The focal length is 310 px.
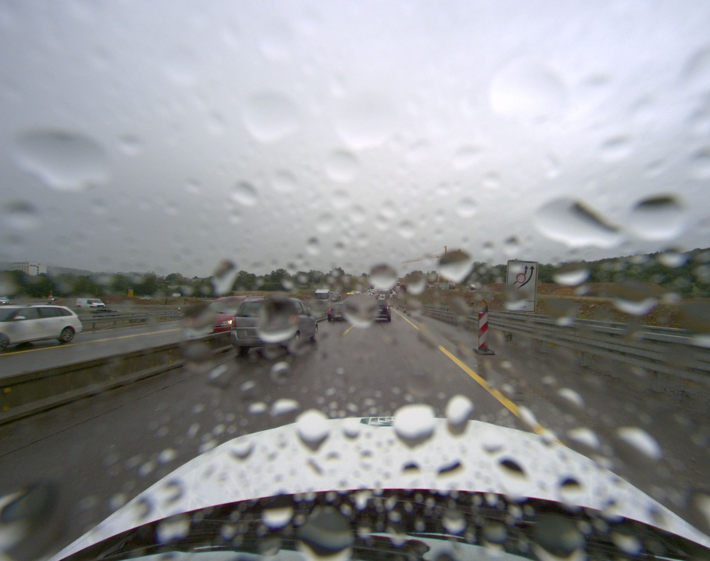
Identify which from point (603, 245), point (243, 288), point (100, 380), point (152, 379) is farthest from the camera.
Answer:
point (603, 245)

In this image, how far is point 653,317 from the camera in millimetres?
13440

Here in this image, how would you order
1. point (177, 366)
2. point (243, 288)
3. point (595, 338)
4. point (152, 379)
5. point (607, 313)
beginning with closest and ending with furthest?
point (595, 338) → point (152, 379) → point (177, 366) → point (243, 288) → point (607, 313)

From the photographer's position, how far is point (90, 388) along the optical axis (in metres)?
5.36

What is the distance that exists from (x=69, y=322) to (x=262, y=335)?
10505mm

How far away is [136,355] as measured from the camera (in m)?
6.28

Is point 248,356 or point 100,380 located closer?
point 100,380

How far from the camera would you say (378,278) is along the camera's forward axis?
72.2ft

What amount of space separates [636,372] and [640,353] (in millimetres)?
1606

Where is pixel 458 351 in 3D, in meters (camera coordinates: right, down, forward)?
(3.06, 2.08, 8.86)

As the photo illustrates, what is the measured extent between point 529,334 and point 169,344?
973 cm

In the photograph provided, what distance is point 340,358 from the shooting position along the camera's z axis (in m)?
8.18

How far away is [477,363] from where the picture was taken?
28.5 feet

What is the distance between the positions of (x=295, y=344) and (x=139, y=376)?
334 centimetres

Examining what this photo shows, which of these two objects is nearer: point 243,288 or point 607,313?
point 243,288

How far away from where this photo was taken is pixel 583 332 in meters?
6.72

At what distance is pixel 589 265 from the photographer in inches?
428

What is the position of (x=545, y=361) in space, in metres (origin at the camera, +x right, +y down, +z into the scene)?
(4.72, 1.99, 7.27)

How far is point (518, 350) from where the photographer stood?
842cm

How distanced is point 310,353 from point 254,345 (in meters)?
1.49

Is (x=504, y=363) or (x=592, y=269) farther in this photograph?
(x=592, y=269)

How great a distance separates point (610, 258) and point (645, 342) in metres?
7.14

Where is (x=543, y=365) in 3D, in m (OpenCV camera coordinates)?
(4.39, 1.96, 6.87)
